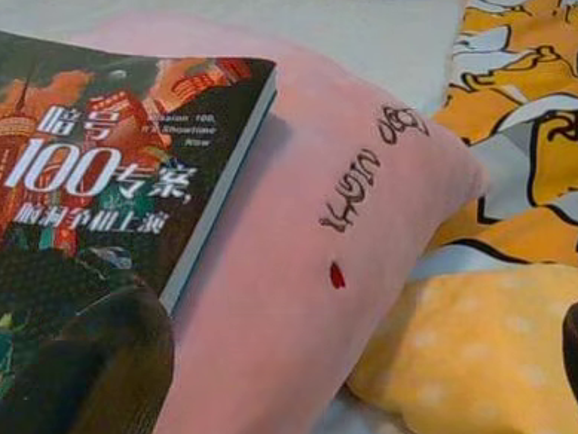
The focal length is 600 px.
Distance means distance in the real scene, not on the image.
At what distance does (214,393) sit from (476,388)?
112 mm

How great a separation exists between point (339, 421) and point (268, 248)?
0.102m

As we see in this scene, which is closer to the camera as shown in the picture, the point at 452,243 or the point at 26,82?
the point at 26,82

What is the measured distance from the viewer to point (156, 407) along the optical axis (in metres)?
0.096

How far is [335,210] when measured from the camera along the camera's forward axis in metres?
0.253

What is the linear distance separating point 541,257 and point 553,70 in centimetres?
35.6

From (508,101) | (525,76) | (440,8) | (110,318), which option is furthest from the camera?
(440,8)

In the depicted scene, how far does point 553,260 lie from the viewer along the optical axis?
35.8 cm

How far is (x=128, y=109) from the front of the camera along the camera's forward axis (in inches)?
9.66

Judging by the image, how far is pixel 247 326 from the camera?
20.8cm

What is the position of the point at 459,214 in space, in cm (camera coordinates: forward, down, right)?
(40.0, -0.1, 11.3)

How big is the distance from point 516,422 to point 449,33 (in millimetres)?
666

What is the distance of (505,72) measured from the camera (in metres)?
0.643

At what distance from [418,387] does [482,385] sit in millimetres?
29

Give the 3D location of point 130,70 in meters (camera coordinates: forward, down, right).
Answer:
(0.261, -0.060, -0.066)

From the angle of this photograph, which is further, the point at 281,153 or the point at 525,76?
the point at 525,76

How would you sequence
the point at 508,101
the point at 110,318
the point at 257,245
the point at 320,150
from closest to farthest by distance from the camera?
the point at 110,318, the point at 257,245, the point at 320,150, the point at 508,101

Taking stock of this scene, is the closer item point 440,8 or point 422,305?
point 422,305

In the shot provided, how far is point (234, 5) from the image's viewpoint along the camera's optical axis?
2.971 feet

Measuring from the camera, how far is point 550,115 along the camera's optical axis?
47.6 centimetres

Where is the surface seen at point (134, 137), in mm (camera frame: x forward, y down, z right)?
(235, -29, -58)

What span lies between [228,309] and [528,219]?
25.5 cm

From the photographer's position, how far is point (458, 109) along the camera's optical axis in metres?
0.555
